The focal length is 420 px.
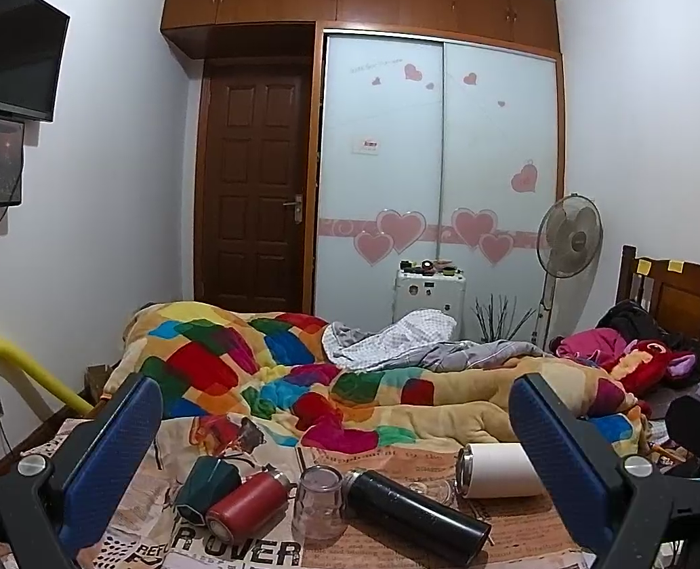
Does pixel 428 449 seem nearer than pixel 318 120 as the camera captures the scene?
Yes

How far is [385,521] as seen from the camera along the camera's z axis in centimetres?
47.8

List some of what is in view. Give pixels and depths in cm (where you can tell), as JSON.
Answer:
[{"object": "dark green cup", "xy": [204, 482], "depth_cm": 49.0}, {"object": "black flask", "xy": [415, 515], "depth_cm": 45.9}, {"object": "white flask", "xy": [500, 470], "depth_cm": 52.1}, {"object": "clear glass cup", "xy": [318, 503]}, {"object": "red flask", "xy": [247, 506], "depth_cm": 46.9}, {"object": "colourful patchwork quilt", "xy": [336, 384], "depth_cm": 108.2}]

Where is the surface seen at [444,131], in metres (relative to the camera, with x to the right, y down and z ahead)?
(0.570, -0.898, 2.316)

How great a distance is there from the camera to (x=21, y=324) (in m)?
1.213

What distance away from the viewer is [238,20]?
212.2cm

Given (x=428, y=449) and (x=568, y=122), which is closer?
(x=428, y=449)

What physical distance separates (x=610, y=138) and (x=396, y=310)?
1.502 meters

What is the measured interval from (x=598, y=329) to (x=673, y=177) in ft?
2.418

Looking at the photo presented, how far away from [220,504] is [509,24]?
281.9cm

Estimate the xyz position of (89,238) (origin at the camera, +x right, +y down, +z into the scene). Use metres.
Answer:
(-1.249, -0.205, 1.707)

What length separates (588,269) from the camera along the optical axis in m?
2.098

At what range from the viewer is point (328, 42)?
2.212m

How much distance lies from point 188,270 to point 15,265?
6.298 ft

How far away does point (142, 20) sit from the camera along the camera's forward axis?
184.7 cm

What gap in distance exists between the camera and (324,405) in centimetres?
94.6

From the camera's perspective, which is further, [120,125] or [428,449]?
[120,125]

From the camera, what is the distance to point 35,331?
1306 mm
